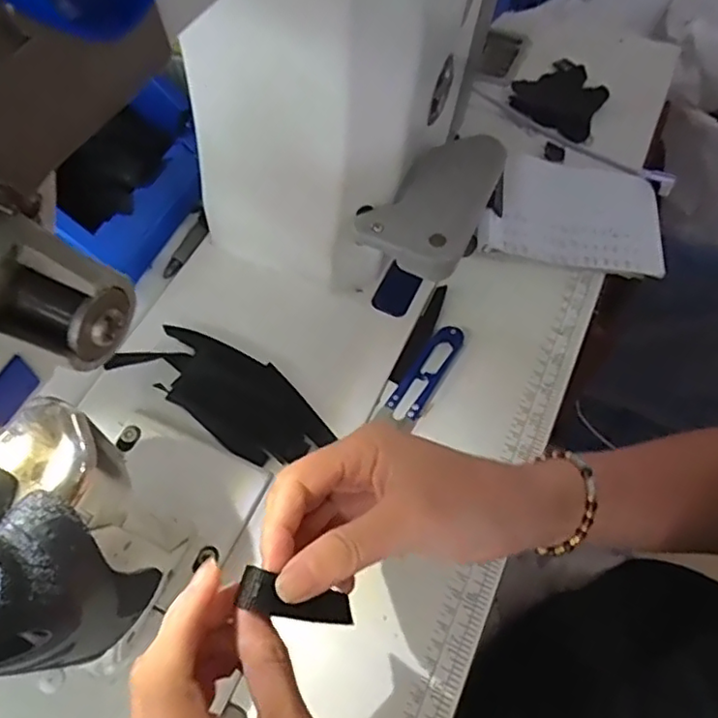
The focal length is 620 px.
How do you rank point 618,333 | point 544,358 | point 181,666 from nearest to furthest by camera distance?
1. point 181,666
2. point 544,358
3. point 618,333

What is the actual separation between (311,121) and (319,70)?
0.035 meters

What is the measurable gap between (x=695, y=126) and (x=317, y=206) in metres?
0.397

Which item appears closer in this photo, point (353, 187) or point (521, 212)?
point (353, 187)

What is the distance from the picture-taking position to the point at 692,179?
0.588 m

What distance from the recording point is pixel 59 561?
21.3 centimetres

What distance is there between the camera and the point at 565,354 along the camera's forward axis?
1.477 feet

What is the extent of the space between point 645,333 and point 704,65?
28.8 centimetres

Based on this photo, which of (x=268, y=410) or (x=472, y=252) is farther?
(x=472, y=252)

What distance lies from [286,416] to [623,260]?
28.6 centimetres

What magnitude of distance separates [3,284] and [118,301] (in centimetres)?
1.7

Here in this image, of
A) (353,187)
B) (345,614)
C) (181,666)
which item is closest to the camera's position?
(181,666)

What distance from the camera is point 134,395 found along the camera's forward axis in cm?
41.4

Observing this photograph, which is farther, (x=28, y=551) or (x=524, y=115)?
(x=524, y=115)

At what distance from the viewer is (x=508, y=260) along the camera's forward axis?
48.1 centimetres

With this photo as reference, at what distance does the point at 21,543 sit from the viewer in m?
0.204

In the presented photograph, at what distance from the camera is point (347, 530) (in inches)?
9.47

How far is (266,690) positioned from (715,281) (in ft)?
2.091

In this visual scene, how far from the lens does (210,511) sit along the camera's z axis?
0.386 meters

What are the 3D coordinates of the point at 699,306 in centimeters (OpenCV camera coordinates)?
(36.4, -5.6, 66.3)

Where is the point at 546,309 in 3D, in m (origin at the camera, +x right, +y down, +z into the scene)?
(0.142, -0.038, 0.469)

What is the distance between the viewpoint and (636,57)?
612mm

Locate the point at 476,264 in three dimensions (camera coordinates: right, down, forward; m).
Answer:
(0.092, -0.074, 0.484)
